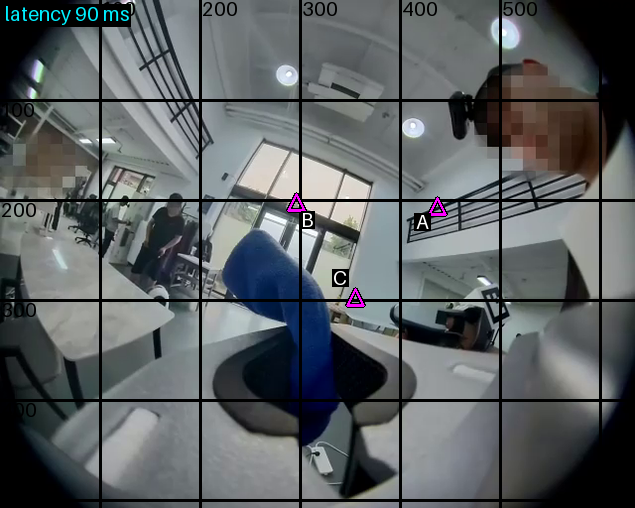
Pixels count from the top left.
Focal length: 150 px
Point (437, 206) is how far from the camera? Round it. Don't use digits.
Two hundred eighty-eight centimetres.
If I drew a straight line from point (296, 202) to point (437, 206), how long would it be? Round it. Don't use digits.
Three hundred forty-one centimetres.
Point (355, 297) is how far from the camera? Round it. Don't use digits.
Three hundred thirty-five centimetres.
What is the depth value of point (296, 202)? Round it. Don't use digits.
Three hundred fifty-eight centimetres.
